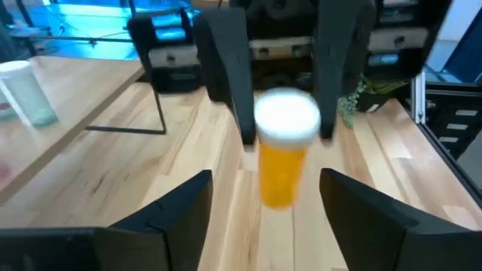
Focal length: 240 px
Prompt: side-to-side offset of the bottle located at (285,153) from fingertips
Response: 0.7 cm to the right.

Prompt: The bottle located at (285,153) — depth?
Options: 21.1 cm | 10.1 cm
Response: 10.1 cm

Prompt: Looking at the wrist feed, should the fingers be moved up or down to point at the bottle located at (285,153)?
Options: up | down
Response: up

